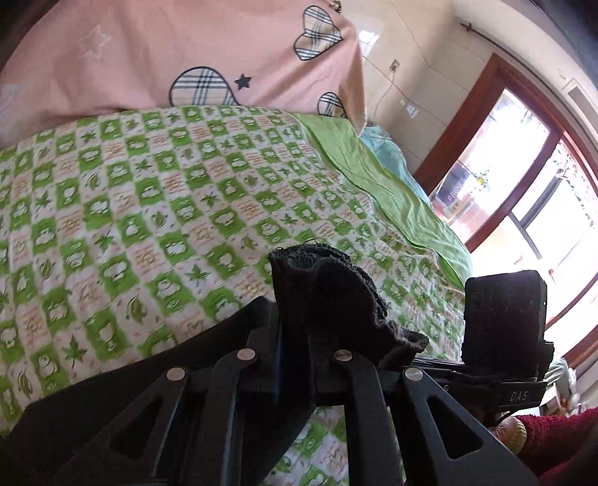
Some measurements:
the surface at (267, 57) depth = 40.2 centimeters.
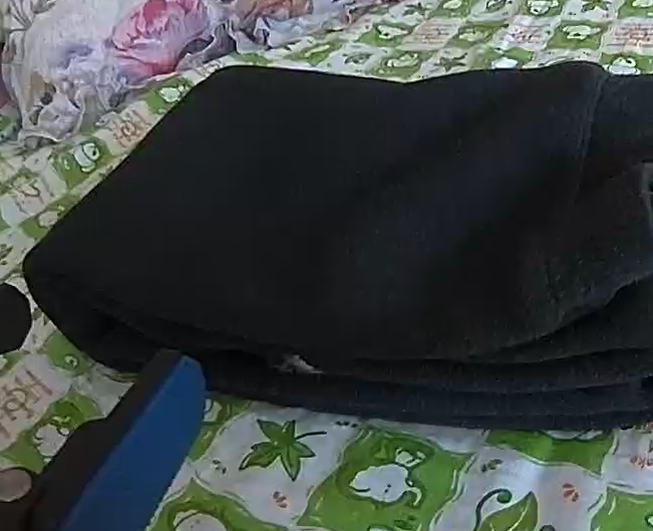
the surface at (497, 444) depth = 18.3 centimeters.
